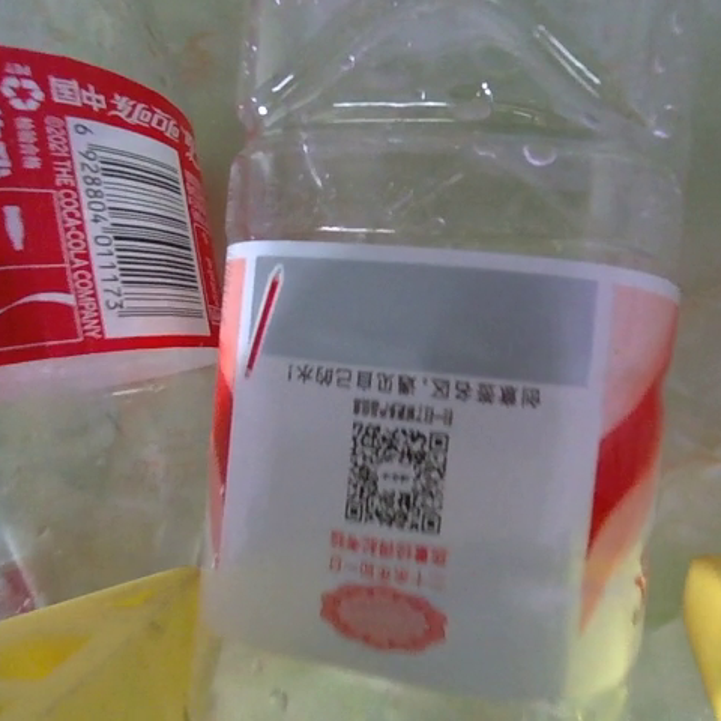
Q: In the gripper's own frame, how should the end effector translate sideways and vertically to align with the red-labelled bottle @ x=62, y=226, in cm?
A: 5.7 cm left, then 5.5 cm up
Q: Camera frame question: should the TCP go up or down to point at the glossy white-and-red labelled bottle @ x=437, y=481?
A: Up
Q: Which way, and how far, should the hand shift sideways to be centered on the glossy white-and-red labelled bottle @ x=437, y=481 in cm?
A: 0.2 cm left
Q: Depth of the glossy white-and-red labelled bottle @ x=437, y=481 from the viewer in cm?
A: 6.4 cm
